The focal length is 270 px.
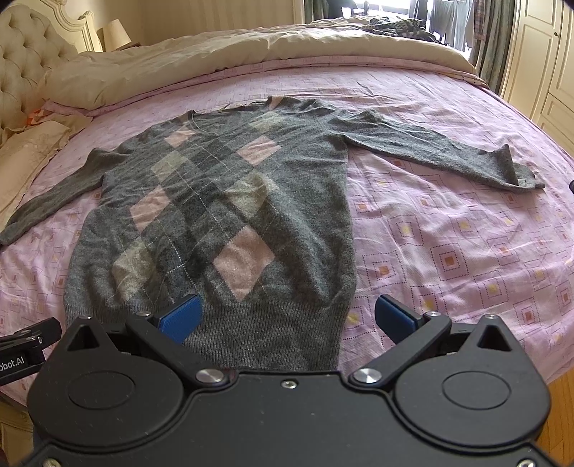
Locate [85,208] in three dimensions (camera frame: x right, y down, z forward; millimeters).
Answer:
(-344, -45, 351)

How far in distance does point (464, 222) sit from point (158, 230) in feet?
1.220

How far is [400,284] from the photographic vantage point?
243 mm

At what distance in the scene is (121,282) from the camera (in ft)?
0.820

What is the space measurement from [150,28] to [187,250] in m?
2.668

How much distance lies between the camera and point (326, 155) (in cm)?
37.1

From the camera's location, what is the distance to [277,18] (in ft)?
5.288

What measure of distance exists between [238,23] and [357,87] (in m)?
1.880

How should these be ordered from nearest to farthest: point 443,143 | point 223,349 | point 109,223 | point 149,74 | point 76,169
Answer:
point 223,349 < point 109,223 < point 443,143 < point 76,169 < point 149,74

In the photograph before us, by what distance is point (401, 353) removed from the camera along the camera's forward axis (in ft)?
0.211

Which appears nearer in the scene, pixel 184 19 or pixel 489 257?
pixel 489 257

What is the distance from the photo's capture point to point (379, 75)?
0.643 meters

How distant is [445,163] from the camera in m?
0.340

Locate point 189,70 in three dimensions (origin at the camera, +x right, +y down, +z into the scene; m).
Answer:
(-0.320, -0.521, 0.681)

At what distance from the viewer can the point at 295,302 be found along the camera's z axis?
0.237 m

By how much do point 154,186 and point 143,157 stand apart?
111 millimetres

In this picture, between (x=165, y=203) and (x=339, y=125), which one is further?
(x=339, y=125)
